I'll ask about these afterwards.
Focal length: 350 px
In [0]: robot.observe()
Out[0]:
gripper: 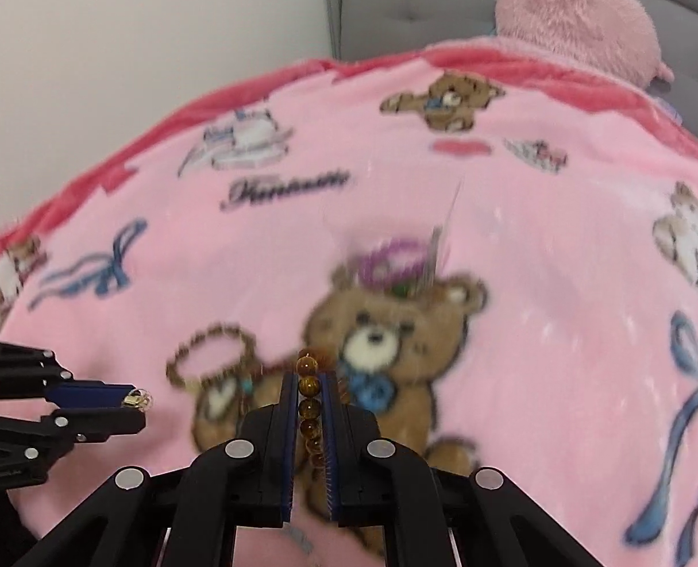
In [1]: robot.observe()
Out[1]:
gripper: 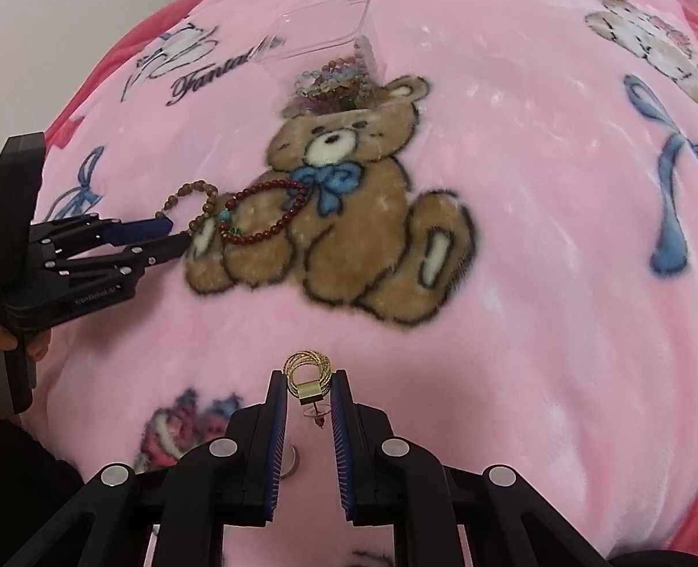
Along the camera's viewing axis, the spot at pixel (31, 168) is 11.6 centimeters out.
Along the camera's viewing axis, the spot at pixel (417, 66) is 26.8 centimeters out.
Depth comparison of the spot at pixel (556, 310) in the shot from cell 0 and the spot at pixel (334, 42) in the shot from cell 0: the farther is the spot at pixel (334, 42) in the shot from cell 0.
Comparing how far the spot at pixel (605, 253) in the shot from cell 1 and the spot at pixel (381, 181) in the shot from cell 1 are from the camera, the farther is the spot at pixel (381, 181) in the shot from cell 1.
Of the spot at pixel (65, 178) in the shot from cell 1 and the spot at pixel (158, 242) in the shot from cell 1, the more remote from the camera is the spot at pixel (65, 178) in the shot from cell 1.
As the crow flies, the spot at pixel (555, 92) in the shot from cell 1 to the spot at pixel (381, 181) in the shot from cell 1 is 16.4 centimeters.
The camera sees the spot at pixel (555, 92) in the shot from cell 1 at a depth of 20.8 centimeters.
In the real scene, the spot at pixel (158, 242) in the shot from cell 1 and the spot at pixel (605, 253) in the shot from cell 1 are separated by 28.0 centimeters, point to point.
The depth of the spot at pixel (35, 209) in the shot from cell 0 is 49.0 centimeters.
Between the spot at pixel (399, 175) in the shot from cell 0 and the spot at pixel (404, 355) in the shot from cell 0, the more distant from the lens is the spot at pixel (399, 175) in the shot from cell 0.
